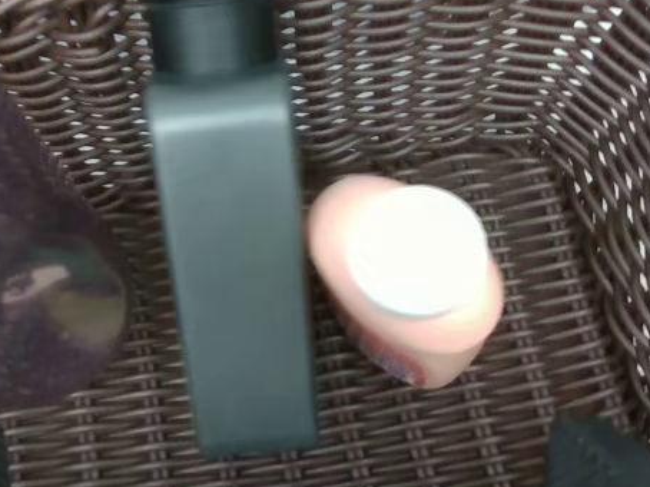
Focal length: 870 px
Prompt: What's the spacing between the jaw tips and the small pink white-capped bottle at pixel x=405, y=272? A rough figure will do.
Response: Around 73 millimetres

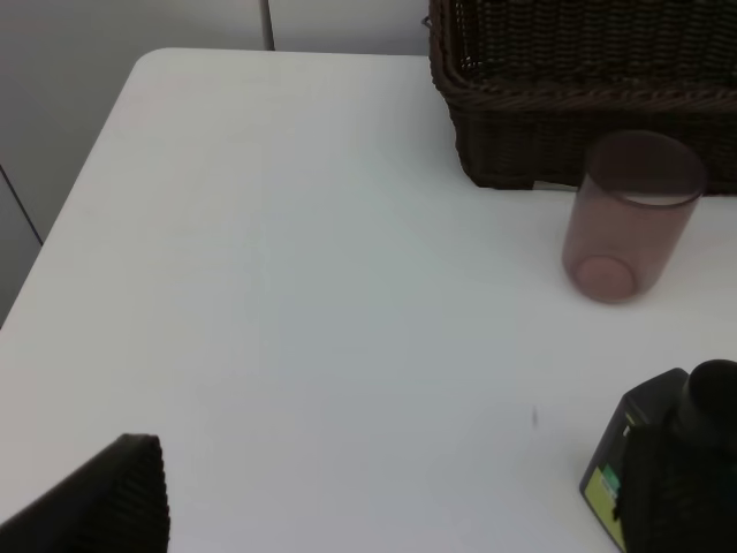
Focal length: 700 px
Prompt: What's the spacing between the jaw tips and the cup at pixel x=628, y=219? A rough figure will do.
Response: Around 311 millimetres

